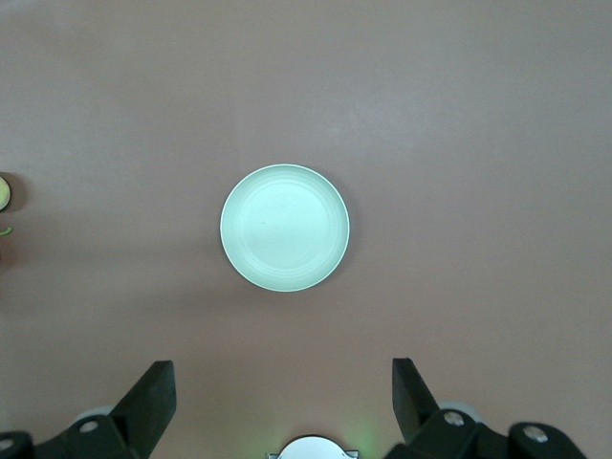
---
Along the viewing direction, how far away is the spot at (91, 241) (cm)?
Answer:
Its depth is about 67.3 centimeters.
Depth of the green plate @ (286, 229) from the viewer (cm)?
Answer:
I'd say 65.6 centimeters.
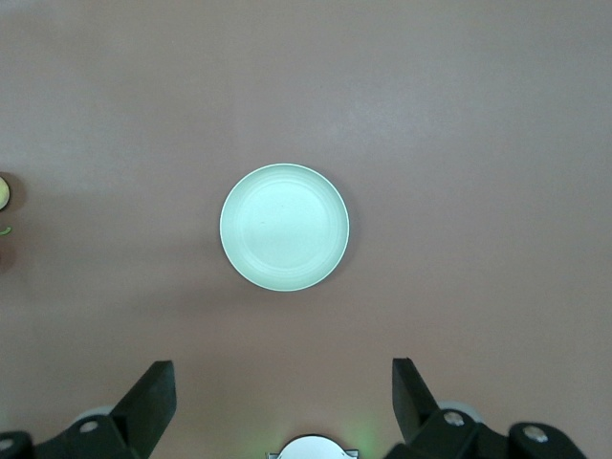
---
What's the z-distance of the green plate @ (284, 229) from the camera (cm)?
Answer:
Close to 65.5 centimeters.
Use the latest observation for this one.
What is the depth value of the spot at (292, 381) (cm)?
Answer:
The depth is 70.4 centimeters.
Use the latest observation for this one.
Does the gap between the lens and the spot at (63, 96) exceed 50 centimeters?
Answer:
Yes.
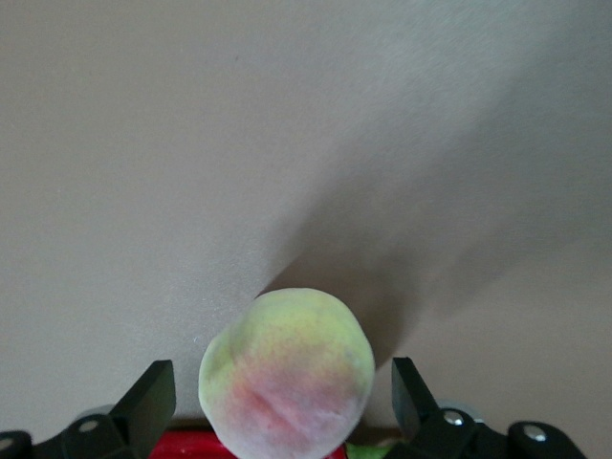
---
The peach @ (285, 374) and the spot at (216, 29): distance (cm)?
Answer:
It's about 16.5 centimeters.
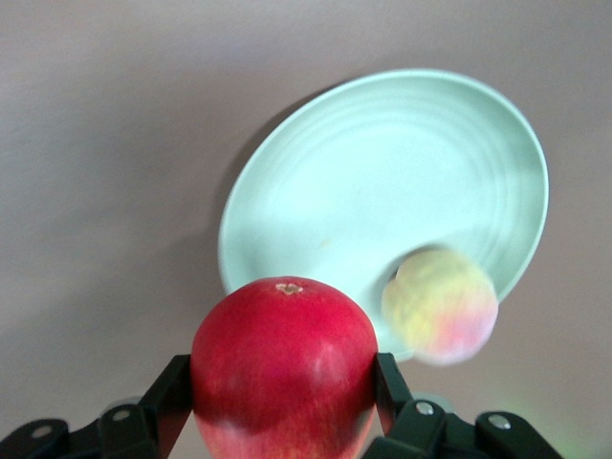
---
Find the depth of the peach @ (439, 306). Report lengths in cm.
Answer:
I'd estimate 23.4 centimeters.
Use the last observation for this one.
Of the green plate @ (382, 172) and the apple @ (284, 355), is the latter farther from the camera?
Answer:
No.
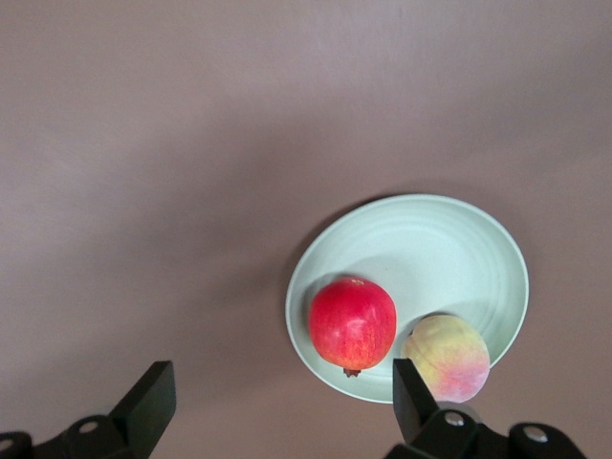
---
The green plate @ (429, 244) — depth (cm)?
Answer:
It's about 33.3 centimeters away.
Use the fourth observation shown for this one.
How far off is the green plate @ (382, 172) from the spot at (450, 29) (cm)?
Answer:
Best guess: 8.9 centimeters.
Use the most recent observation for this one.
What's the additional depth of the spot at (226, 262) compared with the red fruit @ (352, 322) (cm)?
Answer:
About 5.8 centimeters.
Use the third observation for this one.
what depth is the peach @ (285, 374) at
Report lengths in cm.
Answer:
15.1 centimeters or so.
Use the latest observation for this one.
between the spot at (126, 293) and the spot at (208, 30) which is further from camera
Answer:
The spot at (126, 293) is the farther one.
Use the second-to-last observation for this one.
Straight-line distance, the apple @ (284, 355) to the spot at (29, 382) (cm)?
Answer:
Straight line: 28.7 centimeters.
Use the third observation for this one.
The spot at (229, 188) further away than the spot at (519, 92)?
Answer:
Yes.
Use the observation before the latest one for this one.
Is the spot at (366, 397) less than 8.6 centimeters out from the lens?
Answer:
No.
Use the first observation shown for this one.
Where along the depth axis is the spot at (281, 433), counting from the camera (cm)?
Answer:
Depth: 72.1 centimeters.
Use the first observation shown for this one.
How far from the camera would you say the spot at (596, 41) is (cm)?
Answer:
About 60.3 centimeters from the camera.
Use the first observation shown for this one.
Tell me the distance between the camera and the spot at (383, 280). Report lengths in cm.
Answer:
Approximately 67.1 centimeters.
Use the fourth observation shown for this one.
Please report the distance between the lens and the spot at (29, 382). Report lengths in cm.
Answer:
About 29.1 centimeters from the camera.
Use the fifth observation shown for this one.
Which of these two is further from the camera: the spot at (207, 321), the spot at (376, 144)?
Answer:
The more distant is the spot at (207, 321).
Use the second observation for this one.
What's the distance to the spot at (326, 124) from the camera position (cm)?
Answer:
I'd estimate 63.2 centimeters.
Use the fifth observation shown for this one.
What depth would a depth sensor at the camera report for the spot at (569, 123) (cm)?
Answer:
30.0 centimeters.
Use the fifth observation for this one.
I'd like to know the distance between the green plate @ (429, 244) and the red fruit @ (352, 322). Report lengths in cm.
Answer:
Best guess: 10.5 centimeters.
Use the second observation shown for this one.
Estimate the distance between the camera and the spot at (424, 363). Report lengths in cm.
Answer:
I'd say 69.3 centimeters.
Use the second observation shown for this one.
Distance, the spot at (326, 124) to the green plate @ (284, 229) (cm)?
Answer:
Roughly 19.4 centimeters.
